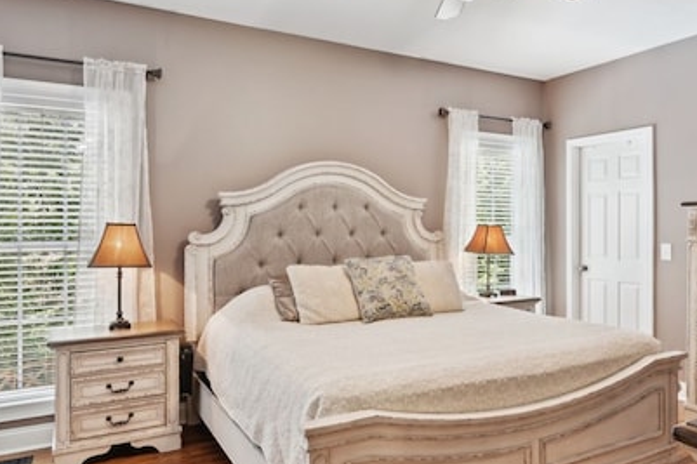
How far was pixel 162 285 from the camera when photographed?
374 cm

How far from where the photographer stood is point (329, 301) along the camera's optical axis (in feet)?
10.9

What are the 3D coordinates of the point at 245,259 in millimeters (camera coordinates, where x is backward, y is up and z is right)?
(-3749, -176, -638)

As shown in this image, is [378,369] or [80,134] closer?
[378,369]

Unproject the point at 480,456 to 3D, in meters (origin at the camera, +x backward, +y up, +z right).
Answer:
(-2.14, -0.85, 0.50)

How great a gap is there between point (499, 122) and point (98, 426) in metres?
3.70

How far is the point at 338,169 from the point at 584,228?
232 centimetres

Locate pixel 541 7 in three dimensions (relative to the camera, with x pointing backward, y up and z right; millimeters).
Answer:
(-3427, 1367, 1178)

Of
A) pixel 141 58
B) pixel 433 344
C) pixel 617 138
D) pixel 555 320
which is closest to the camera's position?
pixel 433 344

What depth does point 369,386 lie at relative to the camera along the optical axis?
2055 mm

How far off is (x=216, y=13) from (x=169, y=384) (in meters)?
2.27

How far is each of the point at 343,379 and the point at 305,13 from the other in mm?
2510

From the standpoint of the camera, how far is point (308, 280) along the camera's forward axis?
134 inches

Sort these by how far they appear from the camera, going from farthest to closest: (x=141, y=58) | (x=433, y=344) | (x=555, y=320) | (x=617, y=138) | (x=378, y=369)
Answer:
1. (x=617, y=138)
2. (x=141, y=58)
3. (x=555, y=320)
4. (x=433, y=344)
5. (x=378, y=369)

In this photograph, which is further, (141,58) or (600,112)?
(600,112)

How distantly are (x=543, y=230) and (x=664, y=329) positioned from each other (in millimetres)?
1307

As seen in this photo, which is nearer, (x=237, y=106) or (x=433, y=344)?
(x=433, y=344)

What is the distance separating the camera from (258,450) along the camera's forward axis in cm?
248

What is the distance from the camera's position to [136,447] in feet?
10.9

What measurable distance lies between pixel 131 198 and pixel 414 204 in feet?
6.31

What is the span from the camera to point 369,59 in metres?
4.37

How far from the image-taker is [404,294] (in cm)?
344

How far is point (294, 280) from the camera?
341 cm
